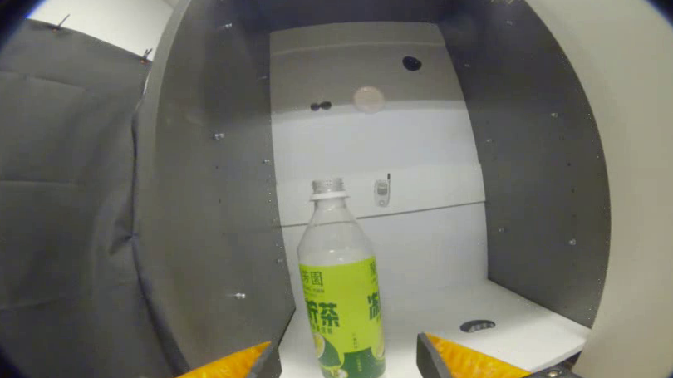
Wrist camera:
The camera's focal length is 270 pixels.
Prompt: For this photo, is the spot at column 439, row 84 or the bottle seen at column 342, row 299 closer to the camera? Reply in plain English.
Response: Checking the spot at column 439, row 84 against the bottle seen at column 342, row 299, the one with less depth is the bottle seen at column 342, row 299.

Prompt: For this photo, is the spot at column 489, row 243 or the spot at column 241, row 345 closer to the camera? Reply in plain English.
Response: Checking the spot at column 489, row 243 against the spot at column 241, row 345, the one with less depth is the spot at column 241, row 345.

Prompt: For this photo, is the spot at column 267, row 78 or the spot at column 462, row 369 closer to the camera? Reply in plain English.
Response: Checking the spot at column 267, row 78 against the spot at column 462, row 369, the one with less depth is the spot at column 462, row 369.

Prompt: For this photo, is the spot at column 144, row 119 or the spot at column 353, row 137 closer to the camera? Reply in plain English.
Response: Checking the spot at column 144, row 119 against the spot at column 353, row 137, the one with less depth is the spot at column 144, row 119.

Prompt: How much is the distance from the bottle seen at column 342, row 299 to the spot at column 489, row 243? Round it. Reply in plain English.
Response: The actual distance between the bottle seen at column 342, row 299 and the spot at column 489, row 243 is close to 0.37 m.

Prompt: How distant is the spot at column 353, row 137 from the spot at column 241, row 345? Round it. Reply in plain English.
Response: The actual distance between the spot at column 241, row 345 and the spot at column 353, row 137 is close to 0.40 m.

Prompt: Let me check the distance from the spot at column 267, row 78 to the spot at column 144, row 119. Round it. Reply in plain English.
Response: The segment joining the spot at column 267, row 78 and the spot at column 144, row 119 has a length of 0.37 m.

